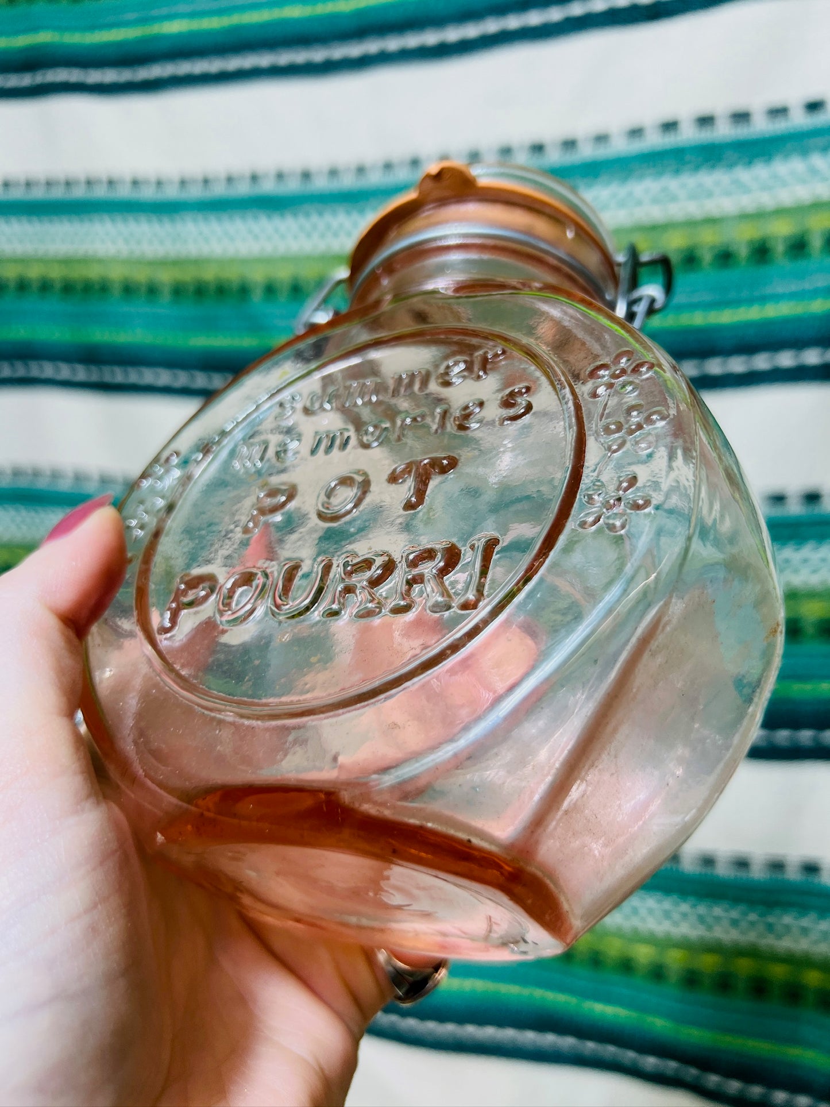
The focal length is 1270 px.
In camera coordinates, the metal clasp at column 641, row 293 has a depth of 28 cm.
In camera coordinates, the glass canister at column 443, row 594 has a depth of 21 cm.
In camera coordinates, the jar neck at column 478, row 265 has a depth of 27 cm.
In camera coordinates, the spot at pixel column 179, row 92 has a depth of 39 cm.
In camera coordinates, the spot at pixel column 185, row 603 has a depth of 23 cm.
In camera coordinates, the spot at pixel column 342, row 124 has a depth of 38 cm.
